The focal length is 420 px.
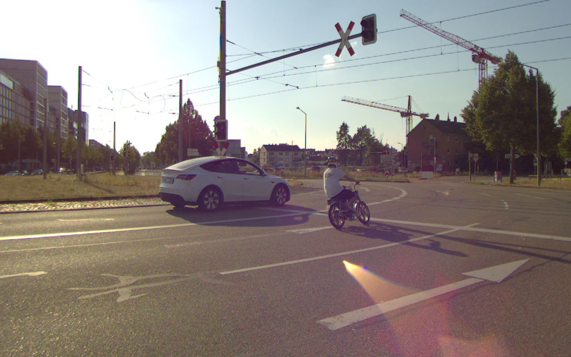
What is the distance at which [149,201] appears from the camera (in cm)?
1376

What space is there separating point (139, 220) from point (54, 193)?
5.81 m

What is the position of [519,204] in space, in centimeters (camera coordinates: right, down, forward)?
(848, 89, 1625)

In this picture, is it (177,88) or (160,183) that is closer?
(160,183)

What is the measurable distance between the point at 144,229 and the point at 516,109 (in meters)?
38.9

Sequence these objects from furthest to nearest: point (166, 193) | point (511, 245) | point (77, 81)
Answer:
1. point (77, 81)
2. point (166, 193)
3. point (511, 245)

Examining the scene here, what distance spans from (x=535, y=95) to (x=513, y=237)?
37602 mm

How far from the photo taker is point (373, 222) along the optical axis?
1054cm

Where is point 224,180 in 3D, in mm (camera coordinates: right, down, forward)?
(-1890, 61, 12834)

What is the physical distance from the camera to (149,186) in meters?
11.8

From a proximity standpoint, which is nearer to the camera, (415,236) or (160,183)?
(415,236)

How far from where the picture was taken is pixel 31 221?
30.9 ft

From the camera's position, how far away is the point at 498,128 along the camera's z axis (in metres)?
39.9

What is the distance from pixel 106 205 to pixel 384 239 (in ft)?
28.0

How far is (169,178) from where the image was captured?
38.1ft

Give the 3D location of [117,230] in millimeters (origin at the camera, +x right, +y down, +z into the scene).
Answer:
(-3426, 1029, 8497)

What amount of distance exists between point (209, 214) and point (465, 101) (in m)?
38.6

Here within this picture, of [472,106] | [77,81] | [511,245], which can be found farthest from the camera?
[472,106]

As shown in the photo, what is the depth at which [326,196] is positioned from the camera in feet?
33.2

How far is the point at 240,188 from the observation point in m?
13.3

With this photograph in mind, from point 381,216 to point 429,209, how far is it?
103 inches

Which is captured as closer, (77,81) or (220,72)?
(220,72)

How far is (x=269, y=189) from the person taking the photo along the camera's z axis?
14185mm
